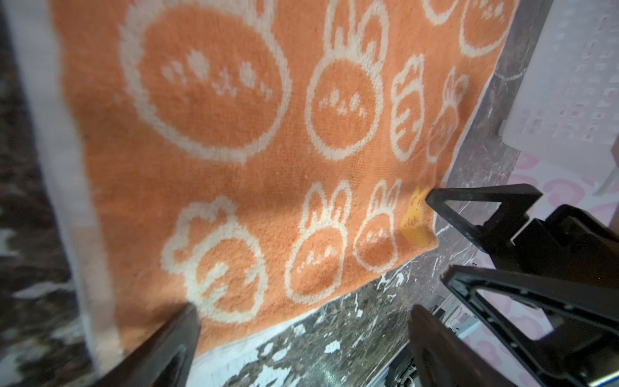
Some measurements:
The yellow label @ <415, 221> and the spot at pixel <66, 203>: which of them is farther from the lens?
the yellow label @ <415, 221>
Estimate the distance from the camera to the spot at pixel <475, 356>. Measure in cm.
6.5 centimeters
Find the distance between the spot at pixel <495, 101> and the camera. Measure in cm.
25.2 centimeters
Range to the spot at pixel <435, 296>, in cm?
40.0 centimeters
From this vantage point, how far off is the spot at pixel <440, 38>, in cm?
13.2 centimeters
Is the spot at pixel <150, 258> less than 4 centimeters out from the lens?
no
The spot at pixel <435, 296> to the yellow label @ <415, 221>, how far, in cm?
28.7 centimeters
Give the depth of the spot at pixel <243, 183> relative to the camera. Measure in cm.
8.7 centimeters
